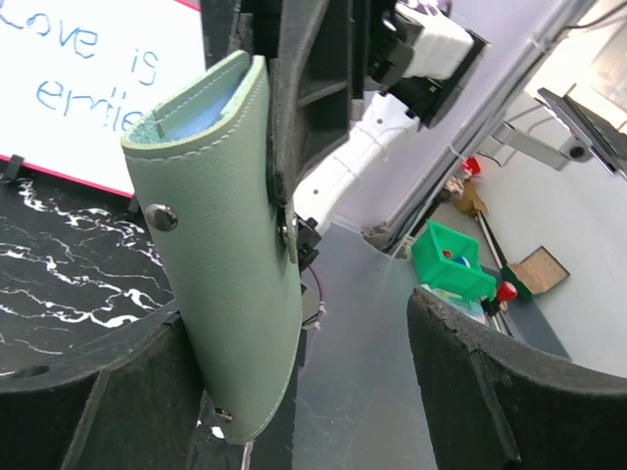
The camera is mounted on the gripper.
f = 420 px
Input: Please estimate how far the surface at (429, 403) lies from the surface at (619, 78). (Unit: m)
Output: 3.808 m
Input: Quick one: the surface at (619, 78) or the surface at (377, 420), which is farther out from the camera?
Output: the surface at (619, 78)
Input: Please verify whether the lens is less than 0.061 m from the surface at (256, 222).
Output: no
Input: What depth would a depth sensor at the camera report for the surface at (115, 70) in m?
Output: 0.591 m
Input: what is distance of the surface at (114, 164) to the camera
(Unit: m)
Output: 0.595 m
